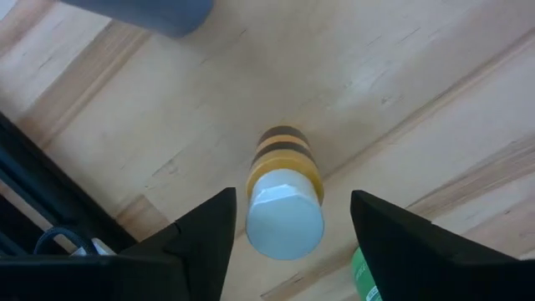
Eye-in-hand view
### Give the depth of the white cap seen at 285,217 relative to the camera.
89 mm

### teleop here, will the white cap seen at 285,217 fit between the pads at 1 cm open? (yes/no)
no

